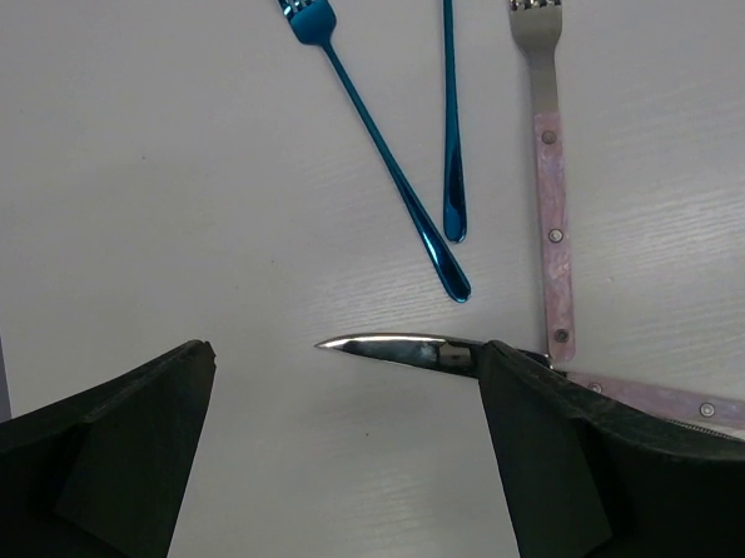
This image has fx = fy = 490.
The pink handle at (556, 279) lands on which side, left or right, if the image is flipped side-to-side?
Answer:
left
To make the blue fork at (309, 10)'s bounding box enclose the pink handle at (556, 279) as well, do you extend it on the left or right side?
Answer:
right
